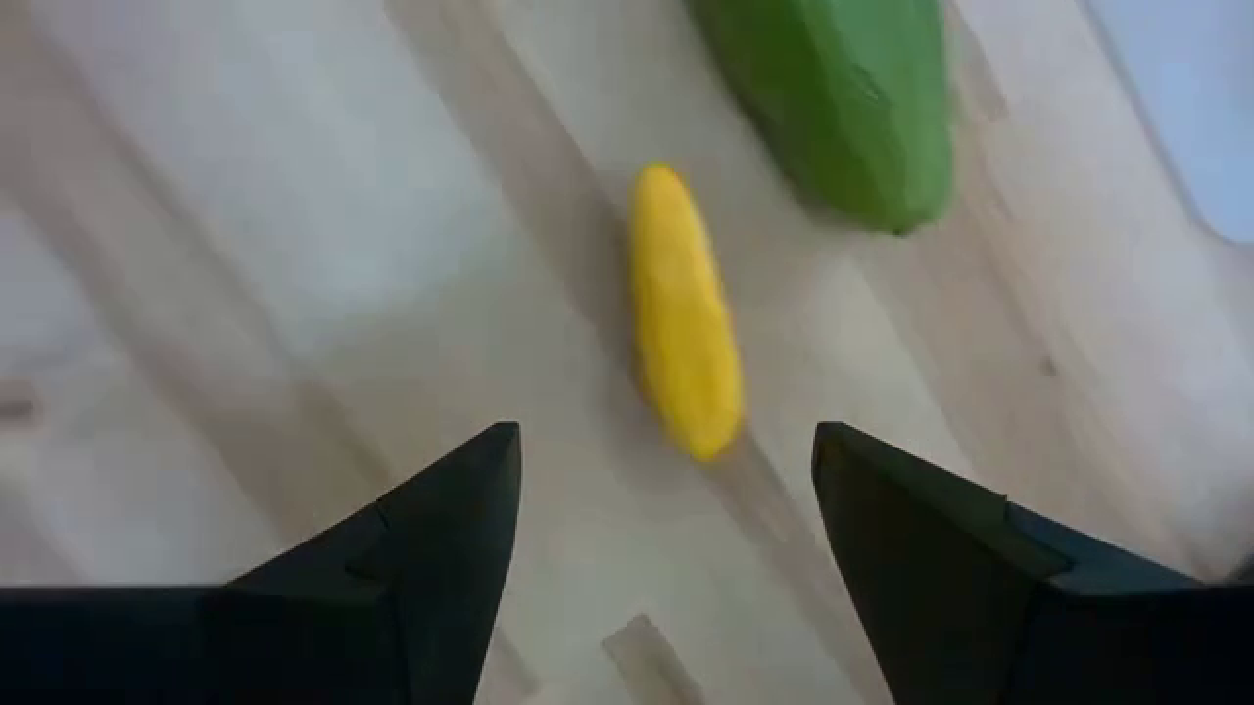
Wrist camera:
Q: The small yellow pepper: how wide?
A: 2.0 centimetres
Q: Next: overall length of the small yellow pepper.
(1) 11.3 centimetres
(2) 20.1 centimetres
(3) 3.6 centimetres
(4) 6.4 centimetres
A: 4
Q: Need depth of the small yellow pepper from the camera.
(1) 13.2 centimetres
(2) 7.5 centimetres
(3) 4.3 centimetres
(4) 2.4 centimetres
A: 1
